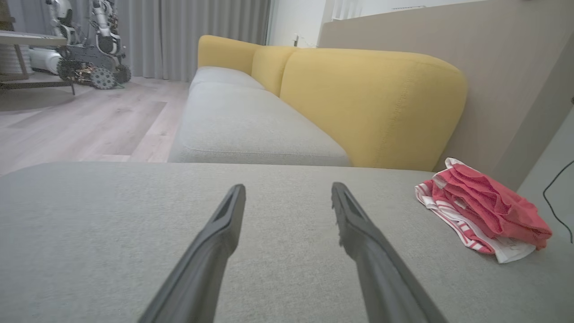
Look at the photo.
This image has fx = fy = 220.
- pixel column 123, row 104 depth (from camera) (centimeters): 180.3
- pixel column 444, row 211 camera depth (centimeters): 37.7
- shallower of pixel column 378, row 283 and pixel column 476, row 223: pixel column 378, row 283
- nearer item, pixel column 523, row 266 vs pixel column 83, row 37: pixel column 523, row 266
